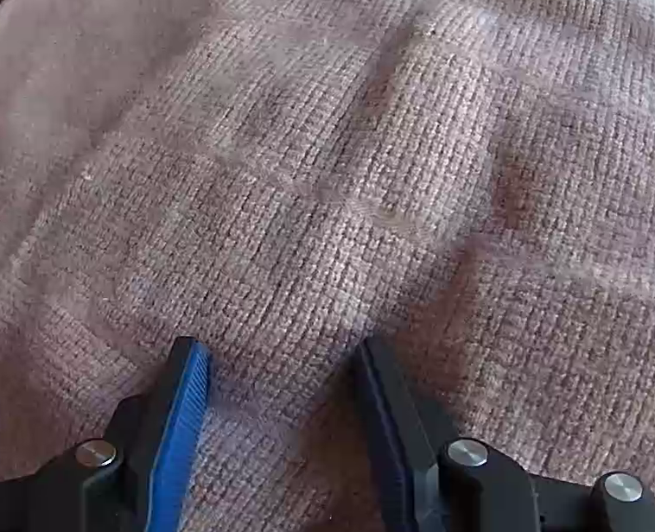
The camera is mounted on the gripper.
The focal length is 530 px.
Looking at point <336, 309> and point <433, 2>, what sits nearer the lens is point <336, 309>.
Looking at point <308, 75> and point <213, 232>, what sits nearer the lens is point <213, 232>.
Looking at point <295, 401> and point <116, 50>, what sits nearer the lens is point <295, 401>.
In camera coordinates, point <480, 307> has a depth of 4.5 inches.
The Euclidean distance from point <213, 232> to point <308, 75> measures 2.3 inches.
